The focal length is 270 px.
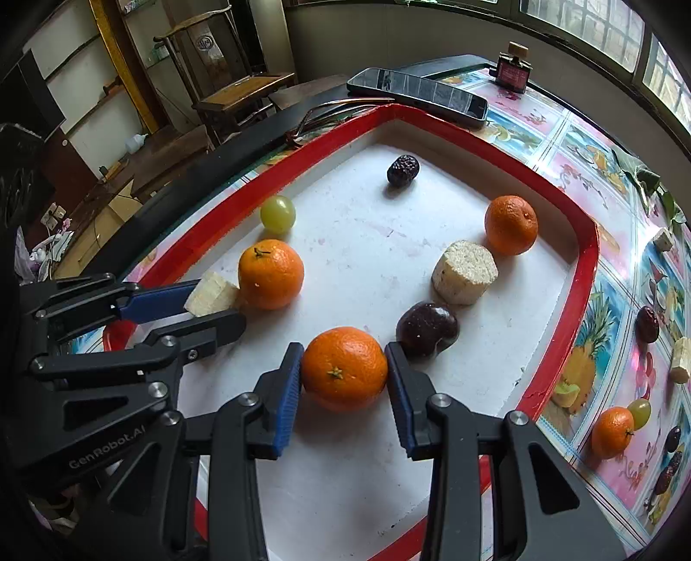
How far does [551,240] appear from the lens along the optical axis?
14.8cm

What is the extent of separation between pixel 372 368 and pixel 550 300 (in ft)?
0.41

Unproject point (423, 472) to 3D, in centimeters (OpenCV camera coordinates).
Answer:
(3.9, 9.0, 10.0)

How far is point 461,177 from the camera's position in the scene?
179mm

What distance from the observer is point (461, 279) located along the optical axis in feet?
0.39

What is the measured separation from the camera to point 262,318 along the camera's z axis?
143mm

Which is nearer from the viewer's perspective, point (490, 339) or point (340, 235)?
point (490, 339)

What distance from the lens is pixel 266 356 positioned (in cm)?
13.3

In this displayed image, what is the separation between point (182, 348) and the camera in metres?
0.09

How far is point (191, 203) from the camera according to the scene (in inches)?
7.83

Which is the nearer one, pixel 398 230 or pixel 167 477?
pixel 167 477

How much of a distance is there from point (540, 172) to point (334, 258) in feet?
0.71

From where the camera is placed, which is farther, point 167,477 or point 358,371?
point 358,371

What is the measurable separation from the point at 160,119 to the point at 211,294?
6.149ft

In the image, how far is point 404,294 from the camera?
0.14 meters

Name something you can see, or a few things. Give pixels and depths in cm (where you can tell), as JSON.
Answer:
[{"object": "dark plum", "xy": [426, 328], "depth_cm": 11.0}, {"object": "mandarin", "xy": [344, 368], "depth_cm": 9.5}, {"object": "grape", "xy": [639, 412]}, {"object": "small bottle", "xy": [513, 65]}]

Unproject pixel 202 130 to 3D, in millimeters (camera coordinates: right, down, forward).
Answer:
(-566, -625, 835)
